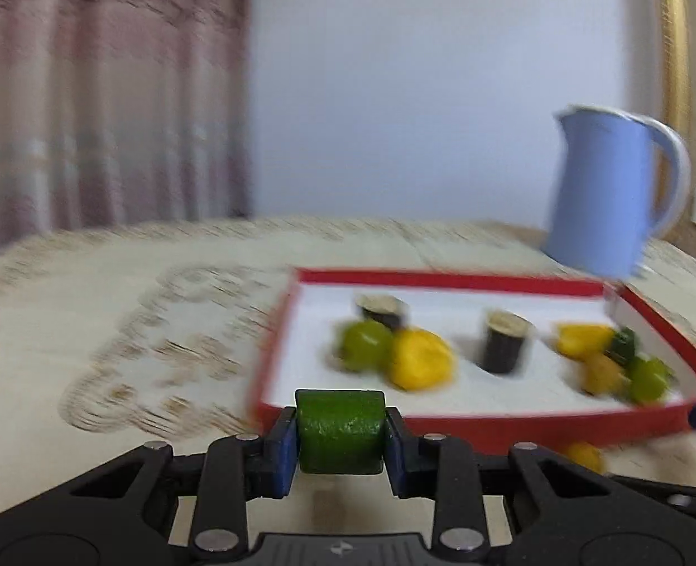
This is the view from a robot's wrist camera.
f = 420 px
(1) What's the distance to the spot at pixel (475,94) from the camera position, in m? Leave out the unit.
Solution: 1.085
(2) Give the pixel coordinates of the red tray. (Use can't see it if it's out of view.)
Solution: (478,431)
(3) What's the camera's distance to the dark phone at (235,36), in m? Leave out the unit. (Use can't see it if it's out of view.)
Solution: can't see it
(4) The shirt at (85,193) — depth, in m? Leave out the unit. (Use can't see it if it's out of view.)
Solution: can't see it
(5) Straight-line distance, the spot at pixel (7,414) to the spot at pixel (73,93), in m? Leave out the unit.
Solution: 0.894
